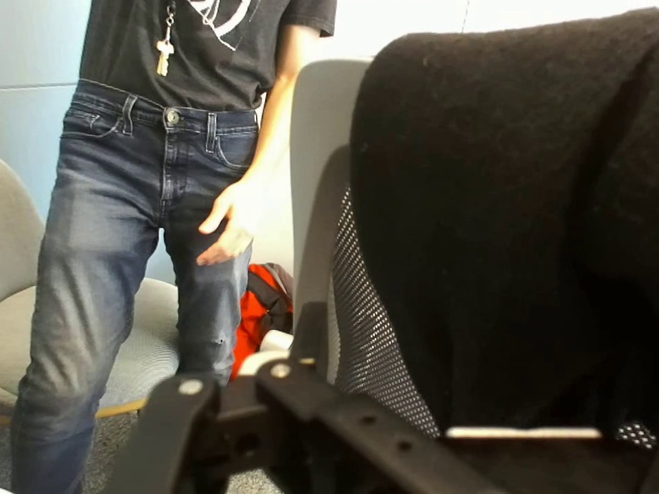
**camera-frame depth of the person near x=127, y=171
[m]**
approx. 0.752 meters

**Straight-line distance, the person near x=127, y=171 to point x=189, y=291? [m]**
approx. 0.244 meters

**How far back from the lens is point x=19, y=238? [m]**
approx. 1.121 meters

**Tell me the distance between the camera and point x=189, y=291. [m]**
approx. 0.901 meters

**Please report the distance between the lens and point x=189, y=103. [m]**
approx. 0.732 meters

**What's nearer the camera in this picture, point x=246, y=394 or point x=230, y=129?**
point x=246, y=394

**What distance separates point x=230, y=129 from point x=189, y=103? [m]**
approx. 0.066 meters

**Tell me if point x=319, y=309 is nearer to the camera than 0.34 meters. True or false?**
true

